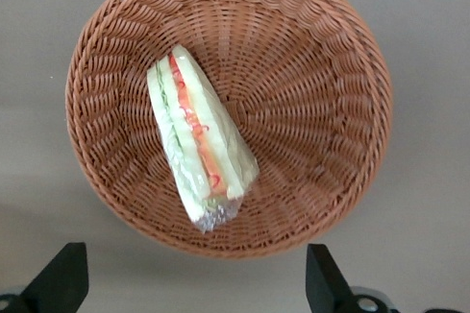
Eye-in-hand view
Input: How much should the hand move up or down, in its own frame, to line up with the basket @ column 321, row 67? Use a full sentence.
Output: Relative to where the jaws point in the wrist view, the basket @ column 321, row 67 is 7.8 centimetres up.
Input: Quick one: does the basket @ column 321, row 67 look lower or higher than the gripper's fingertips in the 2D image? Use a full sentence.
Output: In the 2D image, the basket @ column 321, row 67 appears higher than the gripper's fingertips.
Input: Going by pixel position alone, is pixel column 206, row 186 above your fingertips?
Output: Yes.
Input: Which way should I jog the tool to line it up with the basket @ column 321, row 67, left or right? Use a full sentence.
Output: To grasp the basket @ column 321, row 67, the jaws have to slide right.
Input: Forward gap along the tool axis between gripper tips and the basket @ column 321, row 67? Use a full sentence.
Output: For the fingertips to be even with the basket @ column 321, row 67, the arm must advance 20.6 centimetres.
